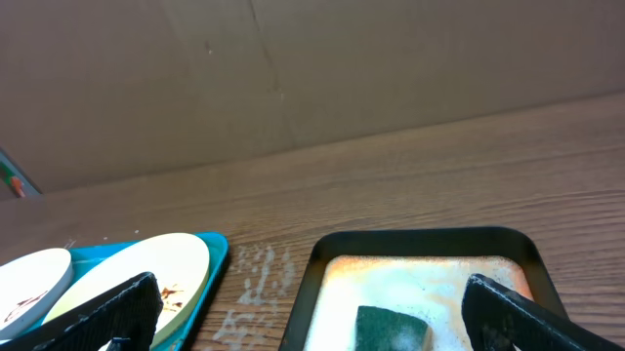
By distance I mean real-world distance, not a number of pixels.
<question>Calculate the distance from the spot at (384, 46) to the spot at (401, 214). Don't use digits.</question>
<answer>thirty centimetres</answer>
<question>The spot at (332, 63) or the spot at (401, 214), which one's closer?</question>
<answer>the spot at (401, 214)</answer>
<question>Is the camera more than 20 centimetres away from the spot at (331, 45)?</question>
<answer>yep</answer>
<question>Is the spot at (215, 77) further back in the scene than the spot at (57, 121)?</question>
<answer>nope</answer>
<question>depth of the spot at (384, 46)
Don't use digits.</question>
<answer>fifty-three centimetres</answer>
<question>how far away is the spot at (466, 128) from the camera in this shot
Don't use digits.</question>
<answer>fifty-four centimetres</answer>
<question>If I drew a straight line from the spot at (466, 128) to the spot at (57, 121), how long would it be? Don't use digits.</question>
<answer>eighty-eight centimetres</answer>
